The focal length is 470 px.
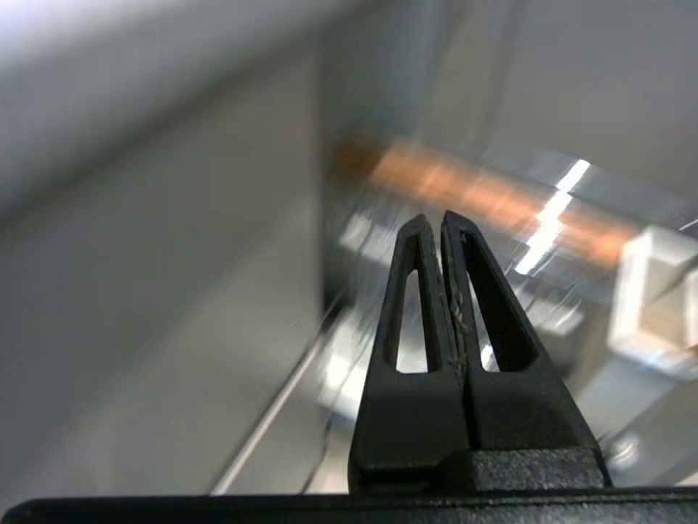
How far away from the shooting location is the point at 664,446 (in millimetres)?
443

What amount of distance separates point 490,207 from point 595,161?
26.2cm

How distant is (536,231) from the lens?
1.579 feet

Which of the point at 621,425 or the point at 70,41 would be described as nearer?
the point at 70,41

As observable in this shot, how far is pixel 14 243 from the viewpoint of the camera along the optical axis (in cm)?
18.1

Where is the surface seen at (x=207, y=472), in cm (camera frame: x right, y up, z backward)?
(-12.4, -18.5, -42.1)

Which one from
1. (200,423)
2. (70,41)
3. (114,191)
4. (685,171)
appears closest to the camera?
(70,41)

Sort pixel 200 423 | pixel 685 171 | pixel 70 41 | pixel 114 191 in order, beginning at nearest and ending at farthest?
1. pixel 70 41
2. pixel 114 191
3. pixel 200 423
4. pixel 685 171

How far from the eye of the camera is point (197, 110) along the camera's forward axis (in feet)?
0.78

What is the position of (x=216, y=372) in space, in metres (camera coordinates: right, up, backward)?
(-0.101, -0.084, -0.368)

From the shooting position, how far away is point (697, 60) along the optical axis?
19.77 inches

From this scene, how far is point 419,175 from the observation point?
498mm

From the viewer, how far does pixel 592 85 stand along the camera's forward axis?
22.70 inches

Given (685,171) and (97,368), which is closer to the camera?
(97,368)

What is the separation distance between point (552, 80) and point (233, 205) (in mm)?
496

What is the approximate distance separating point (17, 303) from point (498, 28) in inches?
23.62

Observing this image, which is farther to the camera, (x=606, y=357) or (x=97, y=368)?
(x=606, y=357)

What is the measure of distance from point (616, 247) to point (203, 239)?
38.8 centimetres

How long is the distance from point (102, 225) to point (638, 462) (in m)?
0.55

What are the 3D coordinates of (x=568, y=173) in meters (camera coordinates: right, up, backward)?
(0.325, 0.131, -0.667)

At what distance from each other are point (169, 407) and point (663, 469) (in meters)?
0.48

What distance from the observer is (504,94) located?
64.1 centimetres

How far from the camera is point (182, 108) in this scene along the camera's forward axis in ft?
0.75
